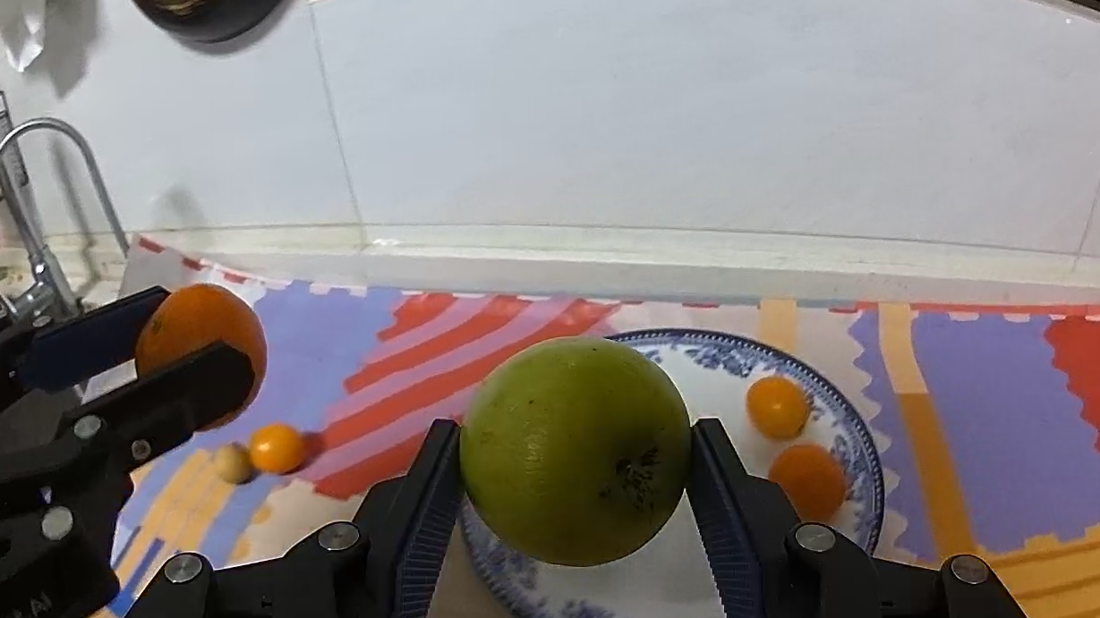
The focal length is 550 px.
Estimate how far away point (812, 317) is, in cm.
35.5
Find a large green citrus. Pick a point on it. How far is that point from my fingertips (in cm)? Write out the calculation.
Where the fingertips would meet: pixel (580, 435), depth ≈ 12.9 cm
Large green citrus: pixel (575, 464), depth ≈ 9.5 cm
Ahead = object depth - fingertip depth = 9.5 - 12.9 = -3.4 cm
Right of the fingertips ≈ -0.1 cm
Down from the fingertips ≈ -0.4 cm
Straight-line distance = √(ahead² + right² + down²) = √((-3.4)² + (-0.1)² + (-0.4)²) = 3.4 cm
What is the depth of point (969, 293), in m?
0.329
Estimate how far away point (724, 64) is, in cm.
30.4
